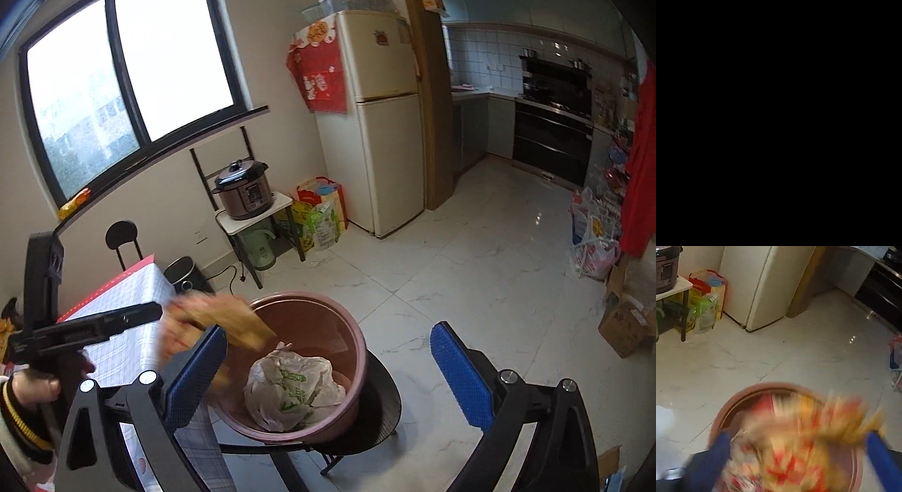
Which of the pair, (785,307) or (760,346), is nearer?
(760,346)

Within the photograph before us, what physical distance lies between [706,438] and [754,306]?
93.7cm

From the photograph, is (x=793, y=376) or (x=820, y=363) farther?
(x=820, y=363)

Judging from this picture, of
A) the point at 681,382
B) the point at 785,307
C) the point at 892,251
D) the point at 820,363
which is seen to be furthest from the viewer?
the point at 892,251

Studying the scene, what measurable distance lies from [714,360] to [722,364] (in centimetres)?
6.0

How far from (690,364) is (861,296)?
8.464 ft

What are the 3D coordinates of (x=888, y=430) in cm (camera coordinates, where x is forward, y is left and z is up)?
(133.0, -83.8, -46.8)

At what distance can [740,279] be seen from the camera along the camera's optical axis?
1343 mm

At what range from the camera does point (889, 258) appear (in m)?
2.44

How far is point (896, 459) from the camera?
3.24 inches

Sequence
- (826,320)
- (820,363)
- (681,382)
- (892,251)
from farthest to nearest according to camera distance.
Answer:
(892,251) → (826,320) → (820,363) → (681,382)

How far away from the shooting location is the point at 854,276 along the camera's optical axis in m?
2.62

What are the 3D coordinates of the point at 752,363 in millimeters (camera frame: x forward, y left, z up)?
(1367, 183, 41)

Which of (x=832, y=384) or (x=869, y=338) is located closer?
(x=832, y=384)

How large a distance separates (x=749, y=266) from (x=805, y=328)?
84.0cm

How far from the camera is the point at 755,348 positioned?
1.47 meters

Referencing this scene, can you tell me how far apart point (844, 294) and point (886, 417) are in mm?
2171

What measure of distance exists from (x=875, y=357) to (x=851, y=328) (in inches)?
18.09

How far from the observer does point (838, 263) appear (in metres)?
2.27

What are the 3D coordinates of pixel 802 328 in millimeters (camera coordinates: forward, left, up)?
(1852, -216, 383)

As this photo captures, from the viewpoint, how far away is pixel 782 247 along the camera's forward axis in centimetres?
108.6

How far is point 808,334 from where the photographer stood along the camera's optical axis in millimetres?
1810

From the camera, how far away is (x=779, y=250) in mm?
1099
